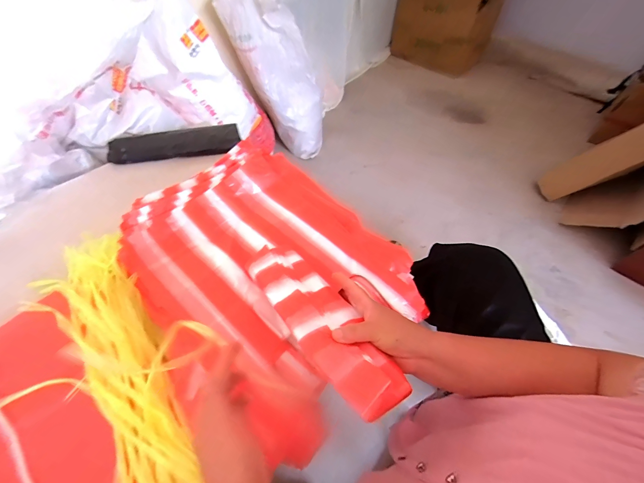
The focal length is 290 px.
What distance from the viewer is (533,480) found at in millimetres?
223

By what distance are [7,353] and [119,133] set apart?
2.101 ft

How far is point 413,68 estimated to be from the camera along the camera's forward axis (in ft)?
6.139

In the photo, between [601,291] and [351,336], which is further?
[601,291]

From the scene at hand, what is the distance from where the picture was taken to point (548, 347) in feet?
1.162

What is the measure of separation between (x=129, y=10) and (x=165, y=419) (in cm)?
100.3

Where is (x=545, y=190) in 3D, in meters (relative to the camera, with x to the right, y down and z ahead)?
(0.970, -0.219, 1.246)

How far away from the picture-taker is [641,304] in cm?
101.4

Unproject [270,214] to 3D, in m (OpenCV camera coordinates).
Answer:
(-0.104, -0.054, 0.586)

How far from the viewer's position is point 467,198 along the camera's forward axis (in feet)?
4.847

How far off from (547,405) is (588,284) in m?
1.112

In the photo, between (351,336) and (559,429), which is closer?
(559,429)

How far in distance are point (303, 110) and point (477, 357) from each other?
4.157 feet

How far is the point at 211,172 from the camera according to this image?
0.633 m

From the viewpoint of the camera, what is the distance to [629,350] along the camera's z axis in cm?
95.3

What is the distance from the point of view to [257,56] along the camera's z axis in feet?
3.608

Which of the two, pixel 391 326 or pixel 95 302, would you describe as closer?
pixel 391 326

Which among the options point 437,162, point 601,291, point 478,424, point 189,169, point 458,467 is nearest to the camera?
point 458,467

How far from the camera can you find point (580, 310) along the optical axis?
40.31 inches

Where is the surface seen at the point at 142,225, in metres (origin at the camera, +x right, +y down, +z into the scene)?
(-0.323, -0.029, 0.517)

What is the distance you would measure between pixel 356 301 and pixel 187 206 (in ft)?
1.243

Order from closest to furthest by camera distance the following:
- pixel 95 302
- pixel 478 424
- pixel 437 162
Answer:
pixel 478 424 < pixel 95 302 < pixel 437 162

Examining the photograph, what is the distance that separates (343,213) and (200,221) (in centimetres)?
28.4
